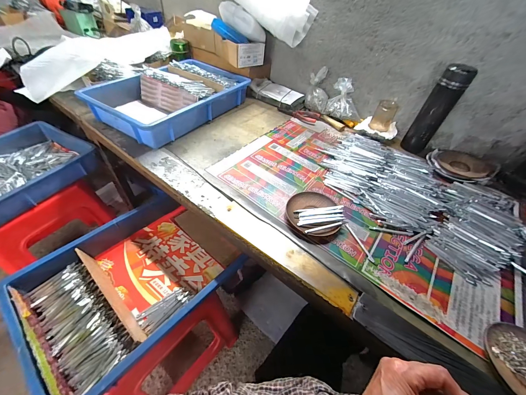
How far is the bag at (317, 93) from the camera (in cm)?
76.6
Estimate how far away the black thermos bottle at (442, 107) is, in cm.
63.0
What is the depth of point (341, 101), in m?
0.713
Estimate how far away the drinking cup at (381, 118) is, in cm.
71.4
